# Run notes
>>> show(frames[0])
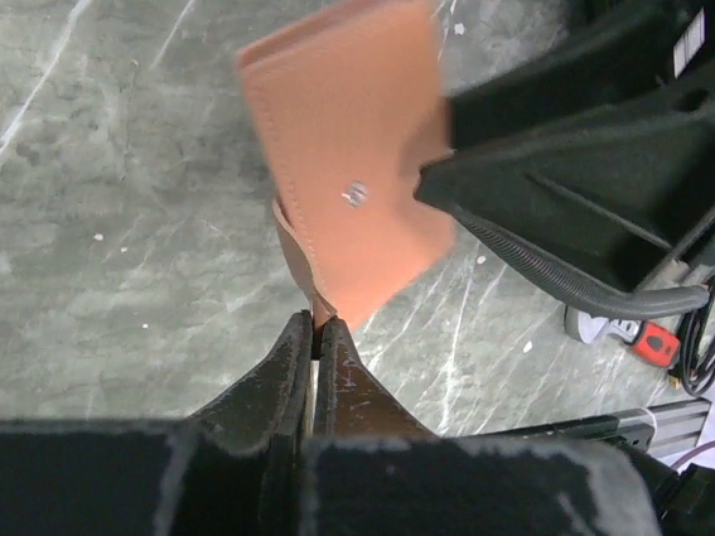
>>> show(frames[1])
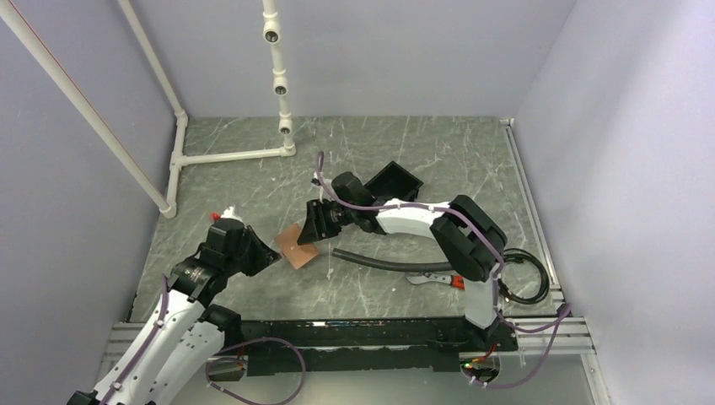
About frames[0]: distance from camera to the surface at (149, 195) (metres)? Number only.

0.218

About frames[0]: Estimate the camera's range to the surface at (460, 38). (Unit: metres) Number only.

0.292

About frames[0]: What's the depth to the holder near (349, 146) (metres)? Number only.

0.169

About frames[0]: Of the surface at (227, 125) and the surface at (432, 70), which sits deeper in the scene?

surface at (227, 125)

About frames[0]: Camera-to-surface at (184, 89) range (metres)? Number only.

0.214

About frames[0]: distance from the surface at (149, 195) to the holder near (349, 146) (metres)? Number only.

0.096

